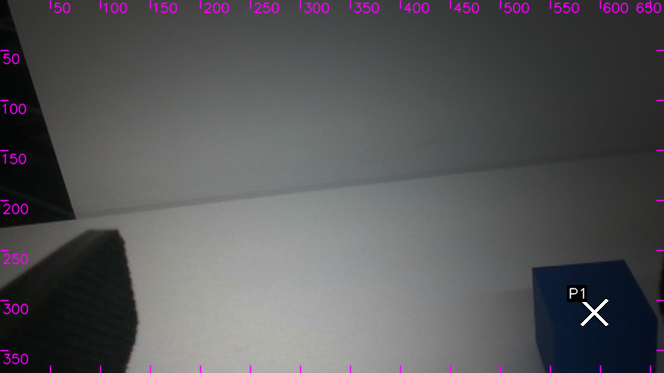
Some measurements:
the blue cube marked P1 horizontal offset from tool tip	4 inches right
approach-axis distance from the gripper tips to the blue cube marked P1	7 inches
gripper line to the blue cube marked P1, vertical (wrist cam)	6 inches down
